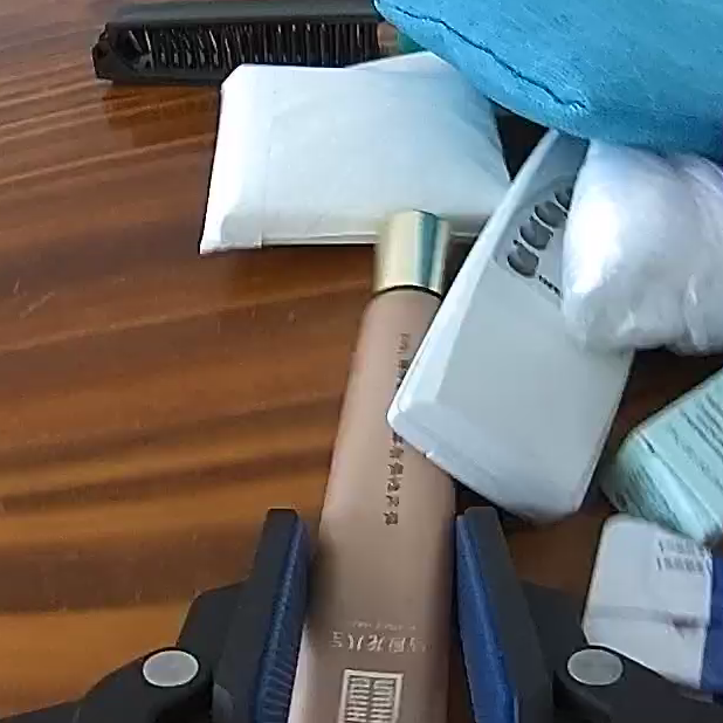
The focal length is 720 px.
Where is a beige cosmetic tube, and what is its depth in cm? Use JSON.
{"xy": [386, 562], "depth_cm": 10.8}
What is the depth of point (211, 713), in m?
0.074
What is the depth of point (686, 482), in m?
0.102
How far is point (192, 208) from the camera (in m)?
0.171
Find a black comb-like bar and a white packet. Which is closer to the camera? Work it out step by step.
Black comb-like bar: at (234, 47), depth ≈ 20.2 cm
White packet: at (351, 152), depth ≈ 15.5 cm
Compare the depths: 15.5 < 20.2
Closer: white packet
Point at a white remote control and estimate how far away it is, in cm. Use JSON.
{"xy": [503, 374], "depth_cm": 11.3}
